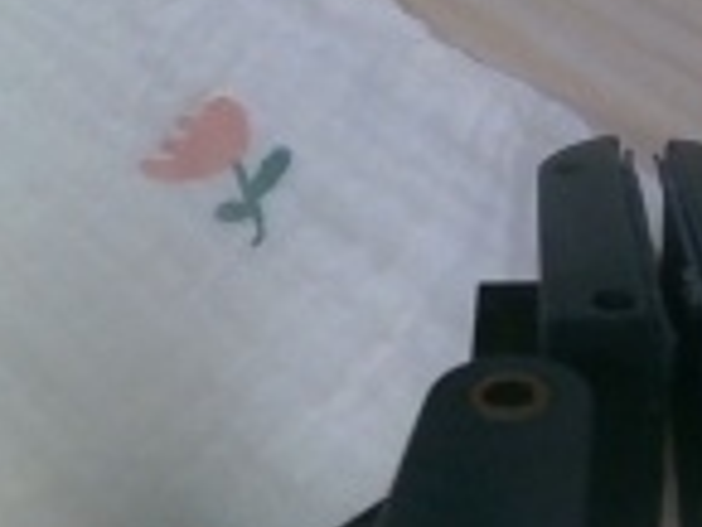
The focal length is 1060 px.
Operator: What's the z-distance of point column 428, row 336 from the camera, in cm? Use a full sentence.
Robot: The estimated depth of point column 428, row 336 from the camera is 14.0 centimeters.
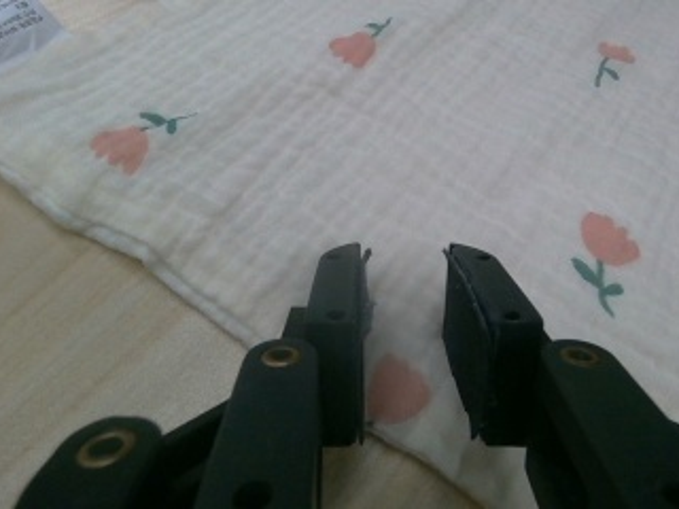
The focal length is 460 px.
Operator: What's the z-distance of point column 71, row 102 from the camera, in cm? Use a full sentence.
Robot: The estimated depth of point column 71, row 102 from the camera is 14.0 centimeters.
